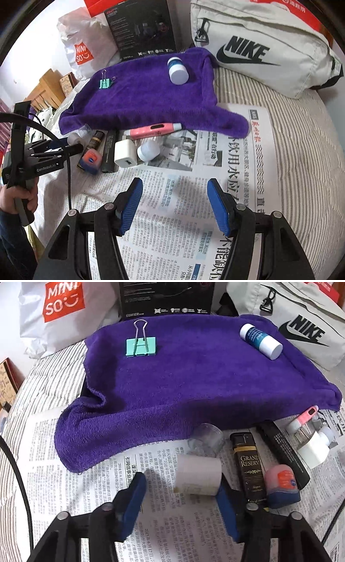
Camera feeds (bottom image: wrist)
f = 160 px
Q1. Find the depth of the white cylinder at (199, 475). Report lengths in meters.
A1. about 0.095 m

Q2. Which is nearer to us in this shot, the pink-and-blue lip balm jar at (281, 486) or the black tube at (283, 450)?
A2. the pink-and-blue lip balm jar

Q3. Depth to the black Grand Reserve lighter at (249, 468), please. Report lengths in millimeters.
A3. about 115 mm

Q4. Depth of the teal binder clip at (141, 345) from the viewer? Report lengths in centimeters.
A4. about 20.2 cm

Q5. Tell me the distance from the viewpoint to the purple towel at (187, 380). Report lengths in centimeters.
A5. about 17.9 cm

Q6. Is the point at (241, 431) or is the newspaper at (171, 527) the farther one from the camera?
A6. the point at (241, 431)

